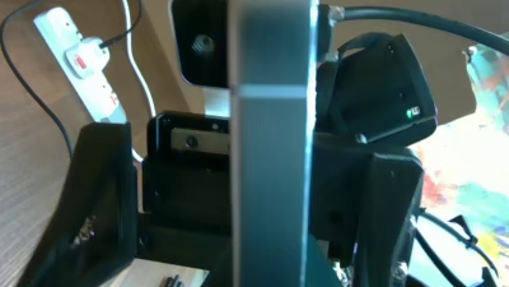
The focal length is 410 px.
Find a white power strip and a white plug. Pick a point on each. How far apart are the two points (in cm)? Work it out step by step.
White power strip: at (55, 24), depth ≈ 58.6 cm
White plug: at (87, 56), depth ≈ 59.2 cm
Offset in the image plane ≈ 6.3 cm
Depth offset = 59.2 - 58.6 = 0.6 cm
Total distance = sqrt(offset in the image plane^2 + depth offset^2) = sqrt(6.3^2 + 0.6^2) = 6.3 cm
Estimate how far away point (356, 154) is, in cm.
16.8
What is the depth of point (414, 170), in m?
0.151
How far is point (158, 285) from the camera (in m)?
0.658
